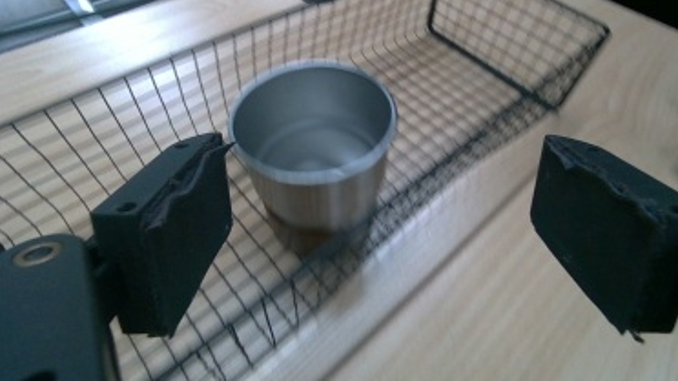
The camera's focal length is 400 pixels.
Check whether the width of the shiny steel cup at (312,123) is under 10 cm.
yes
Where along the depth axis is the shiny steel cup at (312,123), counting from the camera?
The shiny steel cup at (312,123) sits about 23.1 cm away.
